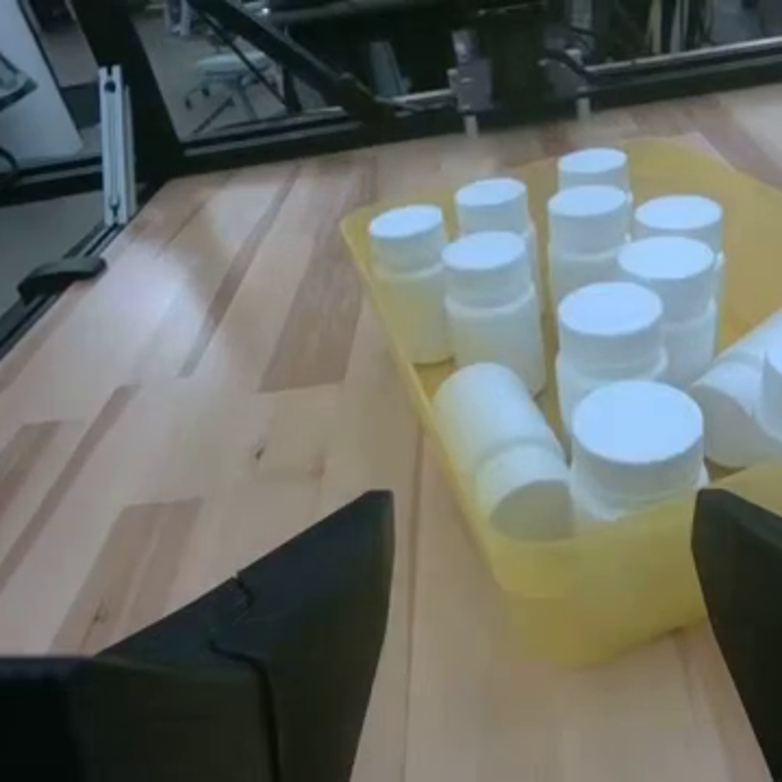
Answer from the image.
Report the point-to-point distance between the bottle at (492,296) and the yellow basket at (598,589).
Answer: The estimated distance from the yellow basket at (598,589) to the bottle at (492,296) is 13.8 cm.
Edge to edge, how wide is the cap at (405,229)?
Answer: Edge to edge, the cap at (405,229) spans 3.3 cm.
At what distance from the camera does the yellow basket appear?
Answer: The yellow basket sits 19.1 cm from the camera.
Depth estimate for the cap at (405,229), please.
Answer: The image puts the cap at (405,229) at a depth of 32.6 cm.
